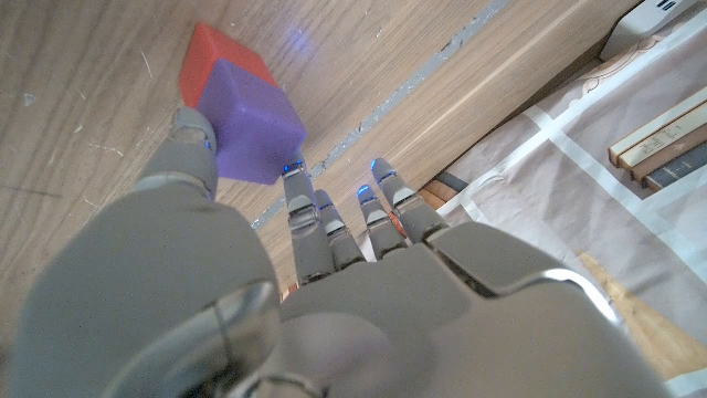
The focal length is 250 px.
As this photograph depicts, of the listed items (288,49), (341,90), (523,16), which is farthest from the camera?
(523,16)

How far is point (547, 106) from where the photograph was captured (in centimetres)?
38.3

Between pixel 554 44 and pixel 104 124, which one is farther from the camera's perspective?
pixel 554 44

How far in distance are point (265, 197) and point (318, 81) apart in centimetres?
14.4

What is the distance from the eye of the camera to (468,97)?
0.327 meters

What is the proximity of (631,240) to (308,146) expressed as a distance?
42.6 cm

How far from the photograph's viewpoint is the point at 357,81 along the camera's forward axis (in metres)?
0.228

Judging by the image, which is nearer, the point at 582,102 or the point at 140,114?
the point at 140,114

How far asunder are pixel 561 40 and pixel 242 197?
1.446 ft

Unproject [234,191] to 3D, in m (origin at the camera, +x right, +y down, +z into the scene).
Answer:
(-0.122, -0.013, 0.267)

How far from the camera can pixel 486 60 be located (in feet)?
0.934

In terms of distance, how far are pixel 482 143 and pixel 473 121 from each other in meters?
0.071

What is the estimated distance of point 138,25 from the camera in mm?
135

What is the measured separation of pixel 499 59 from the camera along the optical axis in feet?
0.965

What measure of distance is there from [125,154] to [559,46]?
0.498 meters

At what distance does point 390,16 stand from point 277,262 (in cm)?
39.4

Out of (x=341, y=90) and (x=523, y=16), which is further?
(x=523, y=16)

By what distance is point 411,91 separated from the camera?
26.9cm

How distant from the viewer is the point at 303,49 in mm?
184

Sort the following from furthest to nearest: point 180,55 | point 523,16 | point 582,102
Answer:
point 582,102 → point 523,16 → point 180,55

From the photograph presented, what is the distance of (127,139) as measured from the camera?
0.582ft

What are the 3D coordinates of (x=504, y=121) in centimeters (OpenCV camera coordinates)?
(27.1, -13.3, 42.9)

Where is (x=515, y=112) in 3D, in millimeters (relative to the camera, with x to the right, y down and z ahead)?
(286, -145, 423)
